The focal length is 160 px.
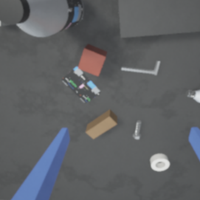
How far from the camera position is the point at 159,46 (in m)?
0.33

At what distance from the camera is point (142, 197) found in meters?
0.61

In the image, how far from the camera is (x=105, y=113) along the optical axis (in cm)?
42.0

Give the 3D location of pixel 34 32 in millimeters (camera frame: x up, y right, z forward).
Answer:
(84, -79, 203)

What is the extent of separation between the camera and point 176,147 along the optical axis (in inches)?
18.48

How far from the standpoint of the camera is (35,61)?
0.38m

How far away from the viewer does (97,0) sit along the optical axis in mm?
296

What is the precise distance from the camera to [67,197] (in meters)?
0.65

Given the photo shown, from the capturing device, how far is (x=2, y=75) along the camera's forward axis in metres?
0.40

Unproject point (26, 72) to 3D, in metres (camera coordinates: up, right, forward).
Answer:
(0.066, -0.170, 0.392)

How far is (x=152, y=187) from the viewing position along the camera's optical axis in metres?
0.58

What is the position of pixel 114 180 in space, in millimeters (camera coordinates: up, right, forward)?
(-285, 58, 575)
